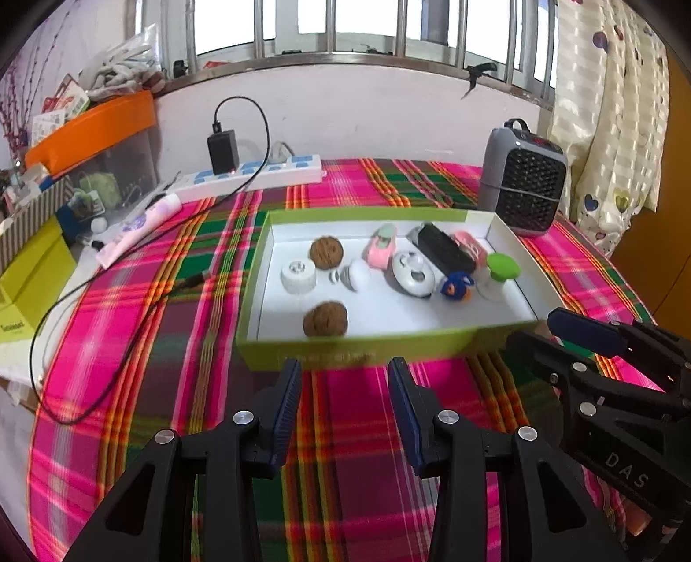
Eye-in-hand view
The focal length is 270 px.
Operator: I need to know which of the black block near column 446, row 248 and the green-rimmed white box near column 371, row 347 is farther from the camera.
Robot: black block
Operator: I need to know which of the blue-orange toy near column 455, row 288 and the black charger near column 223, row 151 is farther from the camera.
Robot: black charger
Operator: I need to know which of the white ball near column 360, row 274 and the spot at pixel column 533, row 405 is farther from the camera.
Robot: white ball near column 360, row 274
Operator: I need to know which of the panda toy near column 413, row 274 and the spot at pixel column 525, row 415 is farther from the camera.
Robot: panda toy near column 413, row 274
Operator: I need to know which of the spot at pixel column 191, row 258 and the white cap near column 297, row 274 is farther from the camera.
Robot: spot at pixel column 191, row 258
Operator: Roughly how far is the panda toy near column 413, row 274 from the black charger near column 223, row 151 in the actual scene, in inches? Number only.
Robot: 13.2
